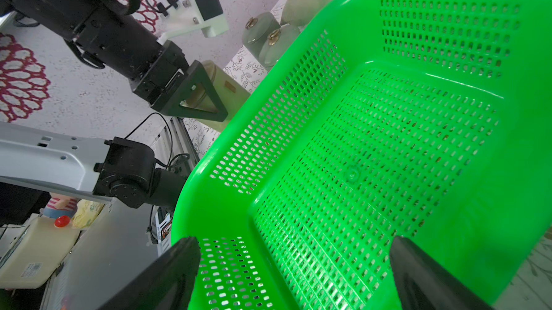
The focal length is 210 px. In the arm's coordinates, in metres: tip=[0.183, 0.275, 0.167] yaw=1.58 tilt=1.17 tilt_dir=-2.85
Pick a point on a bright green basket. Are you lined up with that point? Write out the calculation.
Bright green basket: pixel (415, 125)
Spot straight below the gripper: (382, 274)
Gap right in the picture ≈ 0.071 m
Gap up in the picture ≈ 0.137 m
Picture right, in the arm's axes = (cos(yaw), sin(yaw)) = (cos(1.58), sin(1.58)) = (-0.009, 1.000)
Picture up, in the arm's axes = (-sin(yaw), cos(yaw)) = (-1.000, -0.009)
Move = gap right × picture right + gap up × picture up = 0.071 × (-0.009, 1.000) + 0.137 × (-1.000, -0.009) = (-0.138, 0.070) m
Goal = tip + move = (0.183, 0.275) + (-0.138, 0.070) = (0.045, 0.345) m
Distance to move = √((-0.138)² + 0.070²) = 0.155 m
Lined up (within 0.02 m)? 0.155 ≥ 0.02, so no
